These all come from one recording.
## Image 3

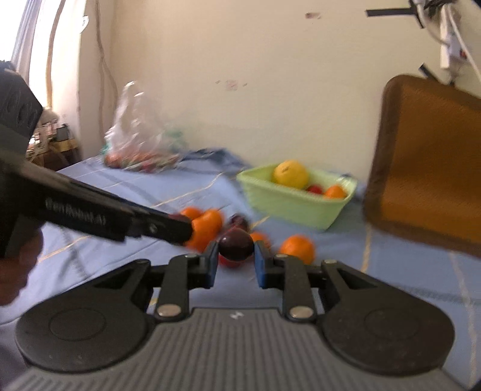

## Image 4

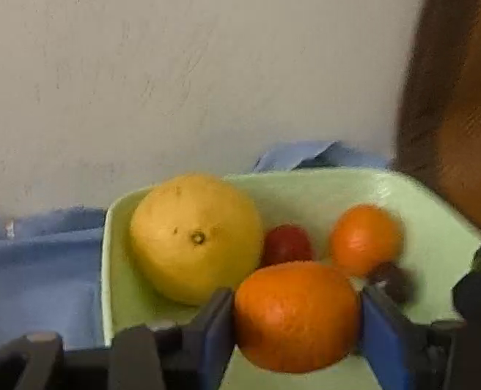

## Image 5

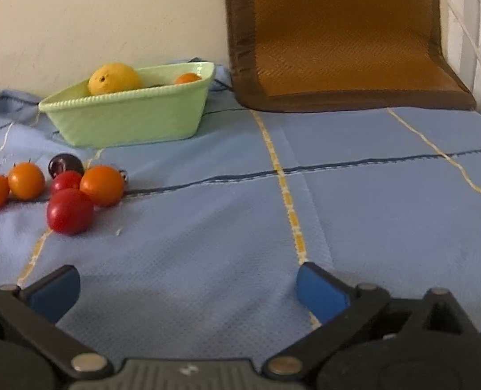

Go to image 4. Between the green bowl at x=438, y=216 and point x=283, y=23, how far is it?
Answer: 14.2 centimeters
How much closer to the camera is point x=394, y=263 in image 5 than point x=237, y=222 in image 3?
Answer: 11.2 centimeters
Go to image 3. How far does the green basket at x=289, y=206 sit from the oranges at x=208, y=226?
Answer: 11.9 centimeters
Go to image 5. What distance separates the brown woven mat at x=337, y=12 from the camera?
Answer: 40.8 centimeters
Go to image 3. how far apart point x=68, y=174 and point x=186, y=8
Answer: 56.9 centimeters
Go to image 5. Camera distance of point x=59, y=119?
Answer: 26.8 centimeters
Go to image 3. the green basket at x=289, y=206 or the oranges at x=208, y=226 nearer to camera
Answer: The oranges
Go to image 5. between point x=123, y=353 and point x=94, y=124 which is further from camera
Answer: Point x=94, y=124
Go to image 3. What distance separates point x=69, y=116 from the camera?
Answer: 70.1 centimeters
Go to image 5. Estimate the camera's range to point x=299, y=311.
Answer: 14.2 centimeters
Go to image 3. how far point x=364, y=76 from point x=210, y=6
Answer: 42.1 centimeters
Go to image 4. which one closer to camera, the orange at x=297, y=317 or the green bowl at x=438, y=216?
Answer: The orange
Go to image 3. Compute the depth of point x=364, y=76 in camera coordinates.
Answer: 34.0 centimeters
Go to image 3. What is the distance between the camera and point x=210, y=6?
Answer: 43.5 centimeters
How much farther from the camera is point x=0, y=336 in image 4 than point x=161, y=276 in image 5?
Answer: 8.1 centimeters
